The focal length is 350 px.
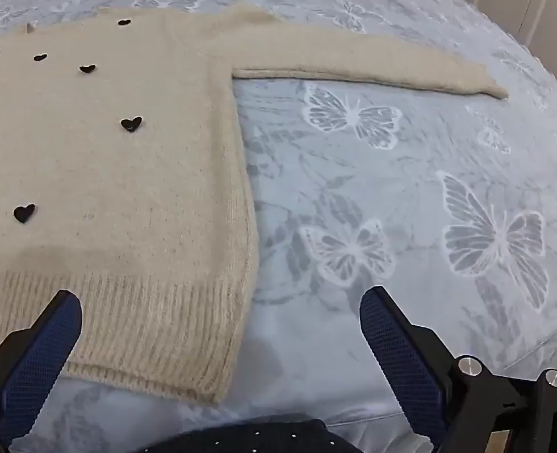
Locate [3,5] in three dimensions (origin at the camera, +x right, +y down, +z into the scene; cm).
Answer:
(-63.6, -52.3, 51.8)

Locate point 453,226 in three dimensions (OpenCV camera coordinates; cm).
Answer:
(15.7, 0.3, 28.7)

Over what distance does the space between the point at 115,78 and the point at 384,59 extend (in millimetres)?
354

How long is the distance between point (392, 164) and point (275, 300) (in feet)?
0.58

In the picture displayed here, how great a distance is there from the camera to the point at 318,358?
8.31 inches

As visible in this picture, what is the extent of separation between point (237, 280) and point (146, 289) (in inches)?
2.34

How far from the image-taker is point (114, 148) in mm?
277

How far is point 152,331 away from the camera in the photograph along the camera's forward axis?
198 mm

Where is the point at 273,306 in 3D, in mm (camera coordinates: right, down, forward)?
(-2, 52, 228)

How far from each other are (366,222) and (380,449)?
0.17 m

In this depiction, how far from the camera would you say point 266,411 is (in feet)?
0.62

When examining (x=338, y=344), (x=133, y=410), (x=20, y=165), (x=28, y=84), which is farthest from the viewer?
(x=28, y=84)

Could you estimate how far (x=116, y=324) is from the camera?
0.645ft

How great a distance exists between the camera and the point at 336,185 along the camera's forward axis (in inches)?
11.68

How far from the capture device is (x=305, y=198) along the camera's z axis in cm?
28.3

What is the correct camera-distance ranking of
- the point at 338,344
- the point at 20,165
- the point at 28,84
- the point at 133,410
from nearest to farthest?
the point at 133,410, the point at 338,344, the point at 20,165, the point at 28,84

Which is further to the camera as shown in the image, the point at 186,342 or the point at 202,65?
the point at 202,65

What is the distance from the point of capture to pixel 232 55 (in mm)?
384

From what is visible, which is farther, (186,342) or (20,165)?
(20,165)

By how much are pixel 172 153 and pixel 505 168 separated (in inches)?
14.37

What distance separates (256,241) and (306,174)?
0.09 metres

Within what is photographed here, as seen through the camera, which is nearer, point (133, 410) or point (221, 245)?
point (133, 410)

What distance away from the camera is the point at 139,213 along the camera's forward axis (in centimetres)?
24.3
